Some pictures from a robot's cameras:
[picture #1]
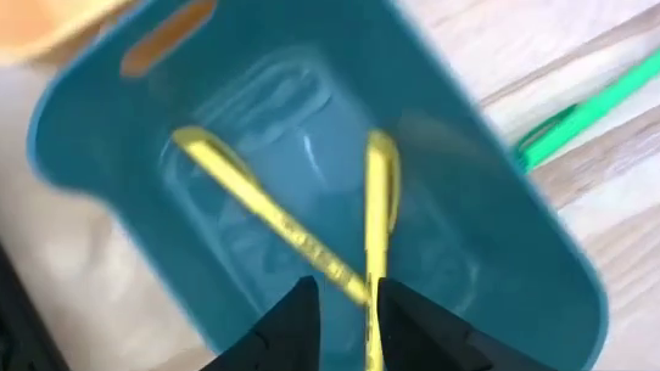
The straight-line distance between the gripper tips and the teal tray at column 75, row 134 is 5.2 inches.
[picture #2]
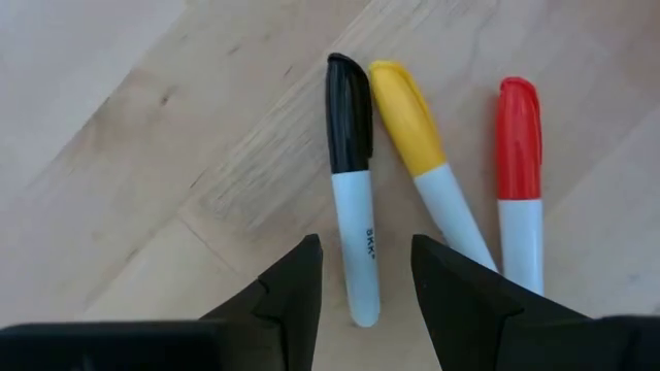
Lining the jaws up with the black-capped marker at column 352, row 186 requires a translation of 0.2 inches left and 0.8 inches up.
